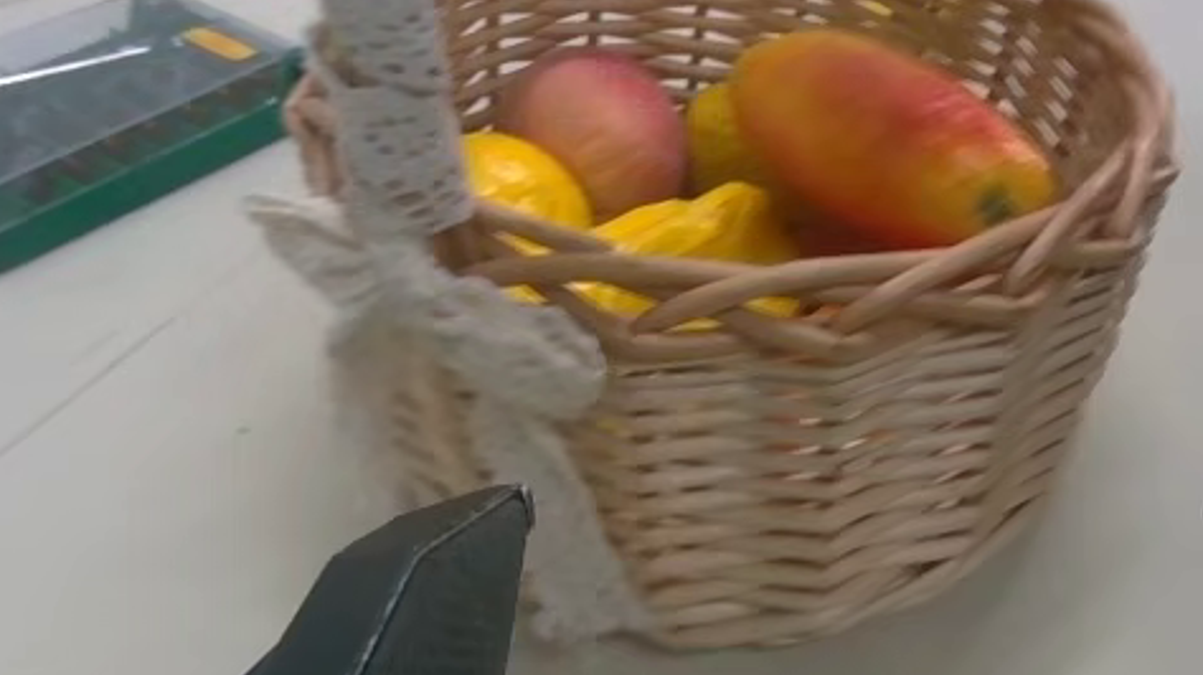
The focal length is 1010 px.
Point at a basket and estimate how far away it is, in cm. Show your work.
Location: (785, 478)
Edges: (321, 239), (1148, 239)
Size in pixels = 1148 - 321 = 827 px
Real size ~ 14.6 cm
Distance = focal length * real size / size in pixels = 1010 * 14.6 / 827 = 17.8 cm
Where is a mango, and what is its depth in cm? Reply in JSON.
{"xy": [887, 145], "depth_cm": 23.6}
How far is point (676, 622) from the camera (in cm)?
22.4
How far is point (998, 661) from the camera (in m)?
0.242
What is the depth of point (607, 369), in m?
0.166
